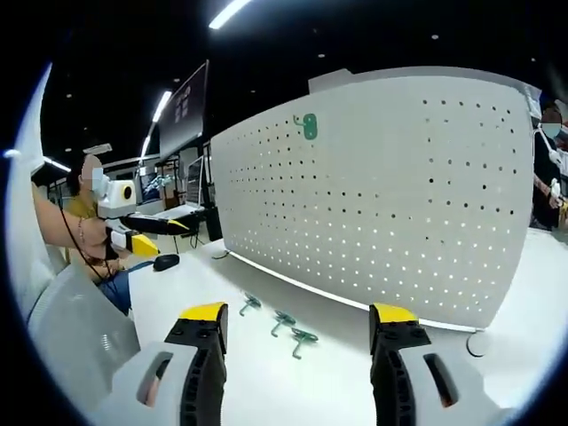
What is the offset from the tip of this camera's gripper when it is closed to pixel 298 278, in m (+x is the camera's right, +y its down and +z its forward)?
(-0.003, 0.074, 0.263)

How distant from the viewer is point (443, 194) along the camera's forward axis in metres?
0.180

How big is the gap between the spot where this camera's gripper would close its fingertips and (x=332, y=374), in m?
0.162

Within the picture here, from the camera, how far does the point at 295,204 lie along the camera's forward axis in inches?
13.54

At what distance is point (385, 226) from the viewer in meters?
0.245

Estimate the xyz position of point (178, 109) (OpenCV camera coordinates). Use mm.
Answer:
(-570, -534, 676)

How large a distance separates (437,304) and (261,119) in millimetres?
467

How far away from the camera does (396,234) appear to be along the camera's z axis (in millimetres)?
236

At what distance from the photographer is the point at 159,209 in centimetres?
353.1

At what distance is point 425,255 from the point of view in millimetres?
212

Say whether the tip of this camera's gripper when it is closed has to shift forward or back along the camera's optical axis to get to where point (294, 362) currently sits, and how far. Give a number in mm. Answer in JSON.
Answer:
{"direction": "forward", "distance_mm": 78}

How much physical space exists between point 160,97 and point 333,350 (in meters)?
3.742

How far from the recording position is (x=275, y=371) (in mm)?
190

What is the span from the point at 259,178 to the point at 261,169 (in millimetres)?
21

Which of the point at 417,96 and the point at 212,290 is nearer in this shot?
the point at 417,96

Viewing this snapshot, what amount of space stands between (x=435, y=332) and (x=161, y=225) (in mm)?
514

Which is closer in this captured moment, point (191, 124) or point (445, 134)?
point (445, 134)

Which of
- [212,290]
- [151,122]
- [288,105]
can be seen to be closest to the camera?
[288,105]

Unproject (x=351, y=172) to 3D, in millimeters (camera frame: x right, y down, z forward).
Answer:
(81, -66, 259)

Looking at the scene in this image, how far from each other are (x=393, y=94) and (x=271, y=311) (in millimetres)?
403

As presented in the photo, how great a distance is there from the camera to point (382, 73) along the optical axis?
1.938 m

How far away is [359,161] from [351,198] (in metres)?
0.056

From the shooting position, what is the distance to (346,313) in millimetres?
294

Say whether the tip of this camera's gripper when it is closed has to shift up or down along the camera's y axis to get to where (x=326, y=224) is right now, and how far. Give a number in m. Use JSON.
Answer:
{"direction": "up", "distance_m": 0.046}

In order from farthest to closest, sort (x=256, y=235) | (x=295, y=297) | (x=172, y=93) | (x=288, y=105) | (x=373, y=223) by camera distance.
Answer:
1. (x=172, y=93)
2. (x=256, y=235)
3. (x=295, y=297)
4. (x=288, y=105)
5. (x=373, y=223)

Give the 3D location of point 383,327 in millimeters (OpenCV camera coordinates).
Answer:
(42, 51, 70)

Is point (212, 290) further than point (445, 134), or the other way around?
point (212, 290)
